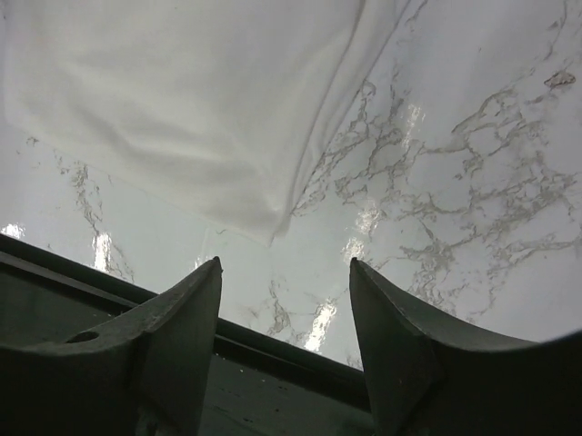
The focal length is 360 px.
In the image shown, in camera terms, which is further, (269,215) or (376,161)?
(269,215)

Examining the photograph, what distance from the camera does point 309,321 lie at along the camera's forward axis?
26.8 centimetres

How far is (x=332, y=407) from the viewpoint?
0.30 metres

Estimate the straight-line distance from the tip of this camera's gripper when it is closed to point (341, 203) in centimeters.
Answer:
8.8

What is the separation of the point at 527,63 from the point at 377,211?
0.11 m

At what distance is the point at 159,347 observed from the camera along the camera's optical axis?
0.259 feet

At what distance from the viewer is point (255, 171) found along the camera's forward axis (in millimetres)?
226

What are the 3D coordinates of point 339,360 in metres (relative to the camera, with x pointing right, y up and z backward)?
(0.040, -0.111, -0.278)

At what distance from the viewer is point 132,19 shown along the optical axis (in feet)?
0.66

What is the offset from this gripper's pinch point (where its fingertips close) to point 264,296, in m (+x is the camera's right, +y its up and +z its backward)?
(-0.017, -0.037, -0.117)

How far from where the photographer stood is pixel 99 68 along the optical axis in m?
0.22

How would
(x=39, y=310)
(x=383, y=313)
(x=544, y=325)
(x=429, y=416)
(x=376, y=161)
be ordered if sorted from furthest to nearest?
(x=39, y=310) > (x=544, y=325) > (x=376, y=161) > (x=383, y=313) > (x=429, y=416)

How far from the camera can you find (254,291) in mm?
266

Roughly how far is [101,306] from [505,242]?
31.2cm

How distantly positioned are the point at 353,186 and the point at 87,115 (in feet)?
0.59

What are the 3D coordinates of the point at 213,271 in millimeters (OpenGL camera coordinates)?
(-29, -20, -134)

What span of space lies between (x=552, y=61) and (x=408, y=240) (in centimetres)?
11.8

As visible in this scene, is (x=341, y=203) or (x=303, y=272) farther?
(x=303, y=272)

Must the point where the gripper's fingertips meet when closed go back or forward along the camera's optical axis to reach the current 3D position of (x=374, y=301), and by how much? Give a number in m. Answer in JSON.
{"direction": "back", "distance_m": 0.042}

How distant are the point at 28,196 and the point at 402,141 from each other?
276mm

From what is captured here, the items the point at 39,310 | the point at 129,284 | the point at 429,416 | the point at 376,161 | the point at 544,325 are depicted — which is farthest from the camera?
the point at 39,310

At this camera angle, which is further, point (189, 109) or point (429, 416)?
point (189, 109)

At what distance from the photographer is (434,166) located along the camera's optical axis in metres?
0.20

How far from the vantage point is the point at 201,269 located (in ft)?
0.44

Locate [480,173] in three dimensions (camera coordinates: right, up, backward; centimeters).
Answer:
(10.8, 2.6, -20.0)

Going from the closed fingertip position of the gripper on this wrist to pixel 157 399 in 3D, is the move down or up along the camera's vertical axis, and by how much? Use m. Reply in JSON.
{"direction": "down", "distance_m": 0.019}

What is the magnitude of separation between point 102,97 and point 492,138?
23.5 centimetres
